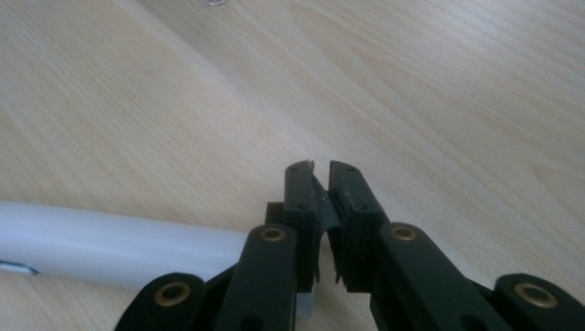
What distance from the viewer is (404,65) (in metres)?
0.150

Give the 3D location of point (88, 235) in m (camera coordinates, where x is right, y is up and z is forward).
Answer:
(-0.078, -0.027, 0.114)

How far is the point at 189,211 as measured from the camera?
0.431 feet

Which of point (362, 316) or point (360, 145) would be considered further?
point (360, 145)

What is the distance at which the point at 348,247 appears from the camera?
7.6 cm

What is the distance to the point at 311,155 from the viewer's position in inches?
5.38

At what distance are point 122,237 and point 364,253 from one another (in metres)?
0.091

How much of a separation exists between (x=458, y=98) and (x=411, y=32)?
44 mm

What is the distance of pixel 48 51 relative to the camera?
16.9cm

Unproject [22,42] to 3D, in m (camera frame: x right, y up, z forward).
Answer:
(-0.155, 0.071, 0.172)

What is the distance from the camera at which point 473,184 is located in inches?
5.01

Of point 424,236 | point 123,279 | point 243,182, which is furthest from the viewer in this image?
point 243,182

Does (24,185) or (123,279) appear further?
(24,185)

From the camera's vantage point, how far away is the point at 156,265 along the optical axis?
8.9 centimetres

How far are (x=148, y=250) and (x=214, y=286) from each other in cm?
5.0

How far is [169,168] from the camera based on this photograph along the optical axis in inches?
5.47

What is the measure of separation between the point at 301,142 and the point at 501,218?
89 millimetres

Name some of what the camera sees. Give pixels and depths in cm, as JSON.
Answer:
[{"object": "toothbrush handle", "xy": [117, 244], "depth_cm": 11.2}]
